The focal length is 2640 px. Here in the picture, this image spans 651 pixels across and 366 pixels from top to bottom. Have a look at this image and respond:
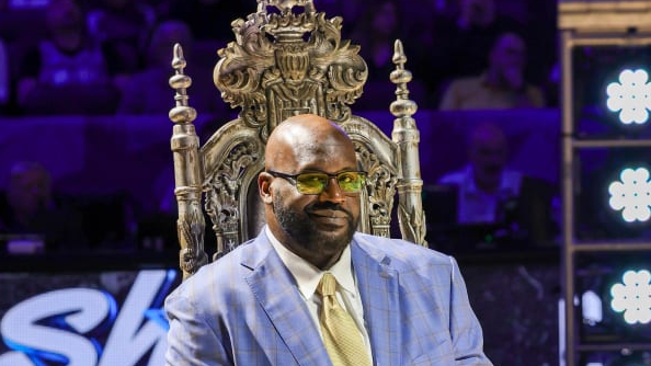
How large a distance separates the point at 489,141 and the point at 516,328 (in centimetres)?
211

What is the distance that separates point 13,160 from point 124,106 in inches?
29.0

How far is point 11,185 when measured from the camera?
12078 mm

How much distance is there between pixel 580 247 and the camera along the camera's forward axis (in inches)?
374

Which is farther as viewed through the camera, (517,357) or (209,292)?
(517,357)

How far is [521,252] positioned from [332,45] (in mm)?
3195

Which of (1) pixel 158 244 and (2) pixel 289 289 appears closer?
(2) pixel 289 289

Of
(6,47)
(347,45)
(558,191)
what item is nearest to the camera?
(347,45)

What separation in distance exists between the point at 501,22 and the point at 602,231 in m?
4.62

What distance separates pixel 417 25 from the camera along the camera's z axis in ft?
46.9

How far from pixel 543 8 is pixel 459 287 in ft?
29.0

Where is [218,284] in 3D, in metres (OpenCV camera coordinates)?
(-0.23, 0.22, 5.68)

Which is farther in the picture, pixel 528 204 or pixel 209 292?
pixel 528 204

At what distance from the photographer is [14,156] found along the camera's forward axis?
1300 cm

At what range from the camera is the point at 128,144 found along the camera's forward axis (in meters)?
13.0

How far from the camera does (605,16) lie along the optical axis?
9301mm

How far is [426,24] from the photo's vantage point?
563 inches

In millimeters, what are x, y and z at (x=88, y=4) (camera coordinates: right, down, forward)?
(-1366, -1025, 15222)

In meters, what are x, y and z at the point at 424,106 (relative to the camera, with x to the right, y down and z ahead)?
(0.51, -0.39, 13.49)

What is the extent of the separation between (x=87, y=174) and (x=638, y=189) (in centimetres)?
441

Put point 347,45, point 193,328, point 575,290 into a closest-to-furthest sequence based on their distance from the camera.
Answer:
point 193,328, point 347,45, point 575,290

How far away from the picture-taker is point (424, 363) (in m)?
5.71

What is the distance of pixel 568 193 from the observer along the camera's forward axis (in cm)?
945
